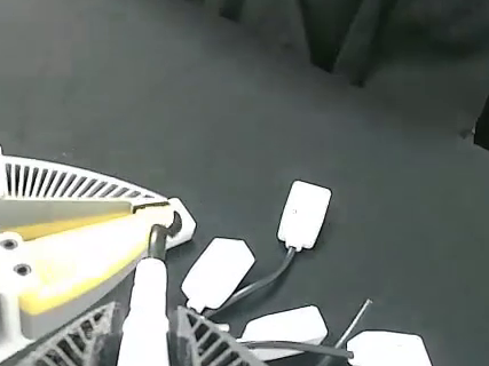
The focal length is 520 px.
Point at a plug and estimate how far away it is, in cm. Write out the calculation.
Pixel: (308, 201)
Opposite edges: (284, 210), (322, 223)
Size in pixels = sqrt((322 - 284)^2 + (223 - 210)^2) = 40 px
True size ≈ 2.9 cm
Distance from the camera = focal length * true size / size in pixels = 520 * 2.9 / 40 = 37.7 cm
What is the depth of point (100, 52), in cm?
49.2
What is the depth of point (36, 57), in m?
0.48
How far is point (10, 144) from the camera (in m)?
0.42
